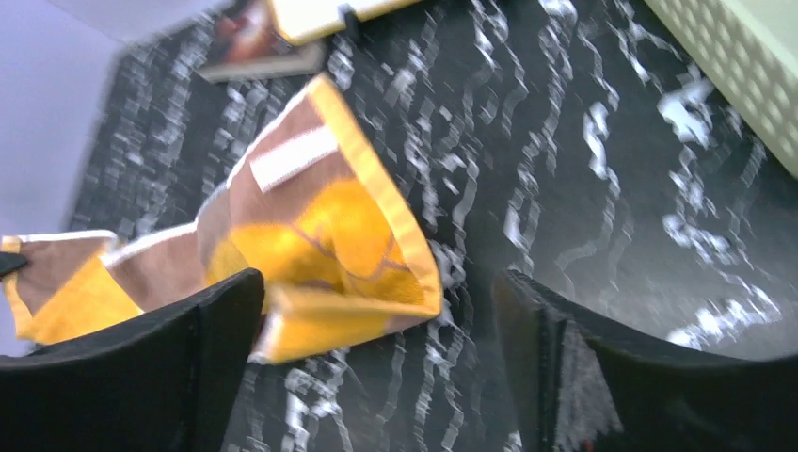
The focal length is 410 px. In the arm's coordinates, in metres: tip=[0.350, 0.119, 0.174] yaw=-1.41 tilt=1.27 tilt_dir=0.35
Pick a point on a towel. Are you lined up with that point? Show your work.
Towel: at (306, 218)
Going straight down, the gripper lands at: (506, 322)
Gap right in the picture: about -0.085 m
Gap up in the picture: about 0.057 m
Picture right, in the arm's axes = (cos(yaw), sin(yaw)) = (cos(-1.41), sin(-1.41)) = (0.160, -0.987)
Picture up, in the arm's axes = (-sin(yaw), cos(yaw)) = (0.987, 0.160)
Move = gap right * picture right + gap up * picture up = -0.085 * (0.160, -0.987) + 0.057 * (0.987, 0.160) = (0.043, 0.093) m
New position = tip + move = (0.350, 0.119) + (0.043, 0.093) = (0.393, 0.212) m
Distance to move = sqrt(0.043^2 + 0.093^2) = 0.102 m
Lined up (within 0.02 m)? 0.102 >= 0.02, so no
